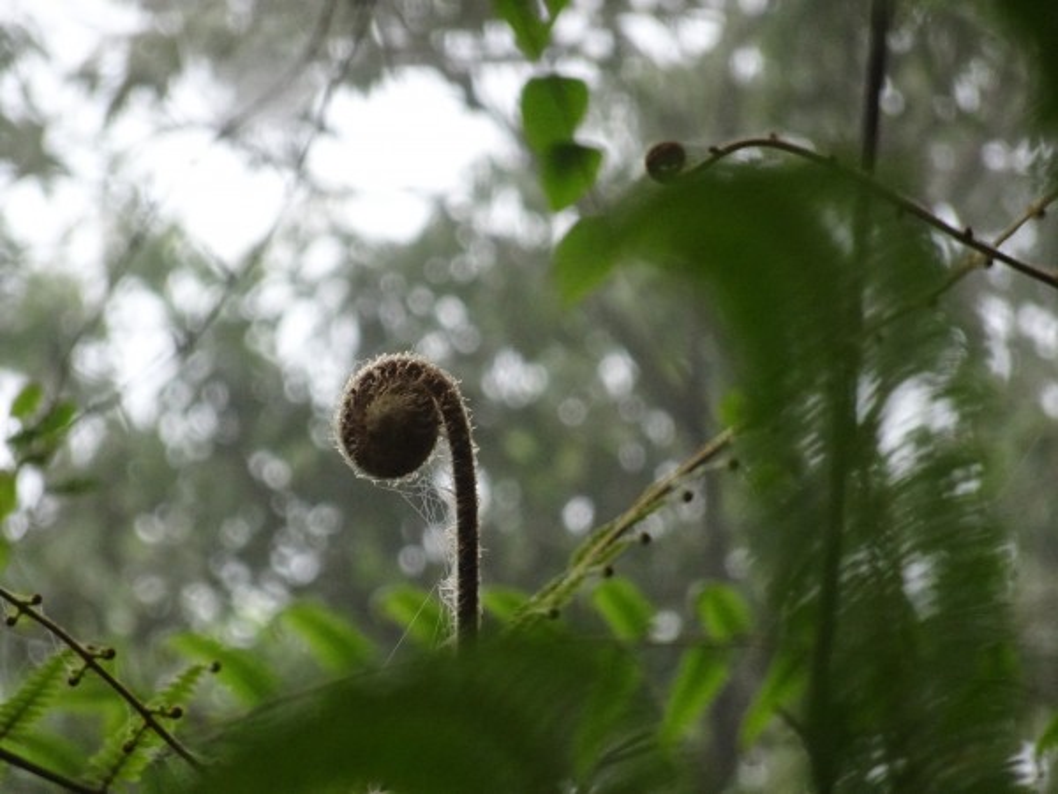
how far apart the surface at (787, 461) and the brown fuzzy coil at pixel (406, 441)
I need it in mm. Reply in plain English.
Answer:
approx 195 millimetres
Camera-to-brown fuzzy coil at pixel (406, 441) range? I need it in mm. Reply in plain English.
Answer:
Depth: 804 millimetres.
Find the depth of the surface at (787, 461). I need it in mm. Reply in plain English.
Answer:
It's roughly 646 millimetres from the lens.
From where this photo was taken, how far away is the surface at (773, 316)? I need it in mm. Reply in plain English.
Answer:
The depth is 612 millimetres.
Any idea how far the surface at (935, 330) is from the surface at (522, 673)? I need it in mm. Reply in plain English.
Answer:
About 164 millimetres apart.
What's the distance from my viewpoint to the surface at (522, 673)? I need it in mm. Reply in plain English.
Answer:
589 millimetres or so.
